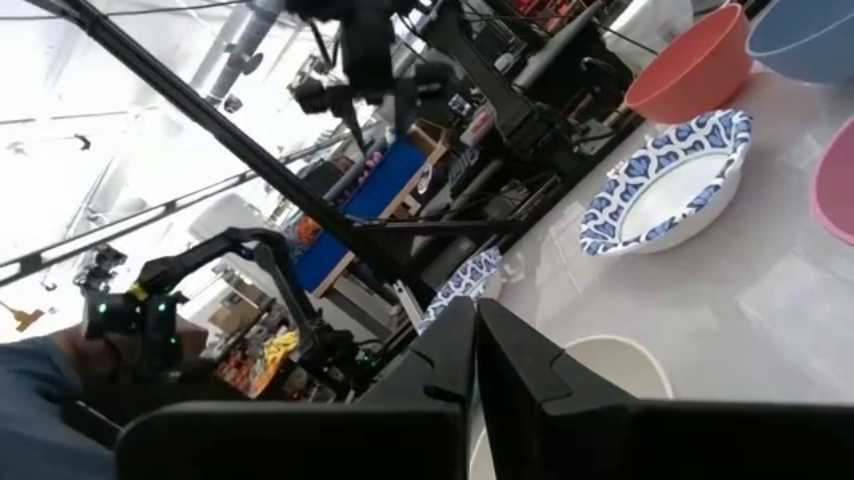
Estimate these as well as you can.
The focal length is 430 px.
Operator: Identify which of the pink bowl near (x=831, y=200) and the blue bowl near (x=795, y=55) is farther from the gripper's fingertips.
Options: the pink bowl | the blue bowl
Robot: the blue bowl
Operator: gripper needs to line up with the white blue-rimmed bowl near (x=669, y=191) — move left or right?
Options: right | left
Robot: right
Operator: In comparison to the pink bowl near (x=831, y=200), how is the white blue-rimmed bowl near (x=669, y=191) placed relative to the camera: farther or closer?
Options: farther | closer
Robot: farther
